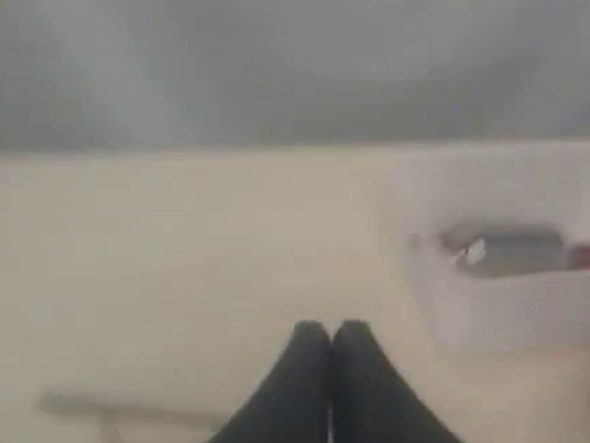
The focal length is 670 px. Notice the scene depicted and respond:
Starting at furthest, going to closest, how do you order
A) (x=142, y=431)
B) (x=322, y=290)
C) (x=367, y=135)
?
1. (x=367, y=135)
2. (x=322, y=290)
3. (x=142, y=431)

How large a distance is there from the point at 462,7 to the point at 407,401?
69.1 centimetres

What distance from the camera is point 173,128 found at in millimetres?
771

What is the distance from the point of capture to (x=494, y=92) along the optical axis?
0.79m

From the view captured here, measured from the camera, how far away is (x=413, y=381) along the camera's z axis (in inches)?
17.98

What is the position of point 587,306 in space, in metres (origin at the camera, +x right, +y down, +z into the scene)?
(0.199, 0.058, 0.454)

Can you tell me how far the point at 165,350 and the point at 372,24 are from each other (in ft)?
1.39

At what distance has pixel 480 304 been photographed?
0.44 meters

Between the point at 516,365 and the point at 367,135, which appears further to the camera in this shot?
the point at 367,135

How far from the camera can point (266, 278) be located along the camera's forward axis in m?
0.52

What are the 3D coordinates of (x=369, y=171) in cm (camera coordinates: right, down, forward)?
(7.0, -4.7, 63.3)

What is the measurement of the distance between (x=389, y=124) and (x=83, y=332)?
18.11 inches

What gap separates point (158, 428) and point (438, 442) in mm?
366

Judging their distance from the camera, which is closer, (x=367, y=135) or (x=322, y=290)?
(x=322, y=290)

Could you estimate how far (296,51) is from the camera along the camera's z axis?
2.369 feet

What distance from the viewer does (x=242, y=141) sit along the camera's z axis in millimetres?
792

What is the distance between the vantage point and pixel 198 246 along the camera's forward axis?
1.764 ft

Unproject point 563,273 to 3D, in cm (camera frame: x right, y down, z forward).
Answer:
(17.2, 3.3, 42.7)

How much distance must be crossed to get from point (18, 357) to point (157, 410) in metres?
0.10

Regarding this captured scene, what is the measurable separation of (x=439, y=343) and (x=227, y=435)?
423 mm

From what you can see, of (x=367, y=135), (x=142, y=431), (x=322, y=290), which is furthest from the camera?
(x=367, y=135)

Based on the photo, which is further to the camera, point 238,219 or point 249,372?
point 238,219

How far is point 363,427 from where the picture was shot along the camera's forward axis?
0.268 feet
